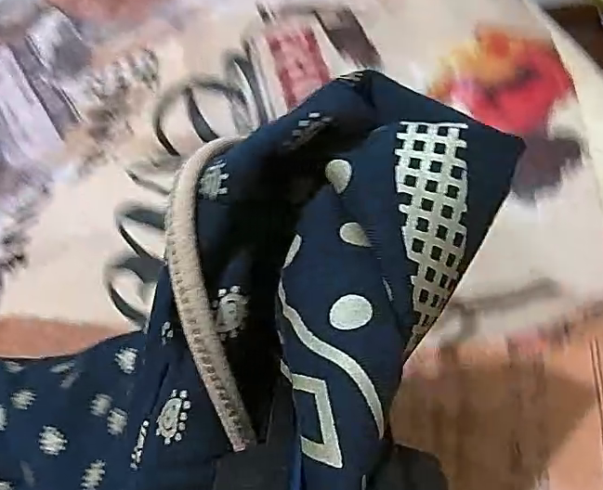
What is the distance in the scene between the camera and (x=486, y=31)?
0.421m

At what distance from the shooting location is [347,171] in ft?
0.361

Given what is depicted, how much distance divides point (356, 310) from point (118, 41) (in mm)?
578

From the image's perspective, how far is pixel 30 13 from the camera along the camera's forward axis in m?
0.603

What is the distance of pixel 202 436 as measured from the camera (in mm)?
118

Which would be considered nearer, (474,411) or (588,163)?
(474,411)

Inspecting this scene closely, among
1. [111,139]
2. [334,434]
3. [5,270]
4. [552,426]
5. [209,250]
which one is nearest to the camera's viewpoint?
[334,434]

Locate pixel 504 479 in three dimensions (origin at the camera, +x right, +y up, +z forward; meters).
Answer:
(0.079, -0.091, 0.200)

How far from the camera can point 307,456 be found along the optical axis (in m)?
0.089

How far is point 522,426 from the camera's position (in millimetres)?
214

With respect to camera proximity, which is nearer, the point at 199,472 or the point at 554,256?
the point at 199,472

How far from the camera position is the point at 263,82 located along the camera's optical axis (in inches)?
16.63

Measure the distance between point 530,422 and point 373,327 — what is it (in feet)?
0.510

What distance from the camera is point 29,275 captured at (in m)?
0.342

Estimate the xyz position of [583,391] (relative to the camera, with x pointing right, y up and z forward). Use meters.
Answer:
(0.120, -0.062, 0.217)

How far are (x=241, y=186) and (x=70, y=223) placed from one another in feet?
0.926

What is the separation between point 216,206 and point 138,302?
0.699ft

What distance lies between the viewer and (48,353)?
0.295 meters

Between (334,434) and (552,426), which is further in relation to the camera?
(552,426)

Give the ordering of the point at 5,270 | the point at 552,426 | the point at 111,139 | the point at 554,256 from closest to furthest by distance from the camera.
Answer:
the point at 552,426 → the point at 554,256 → the point at 5,270 → the point at 111,139

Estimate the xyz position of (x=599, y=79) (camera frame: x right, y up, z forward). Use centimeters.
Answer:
(23.7, 13.5, 40.1)
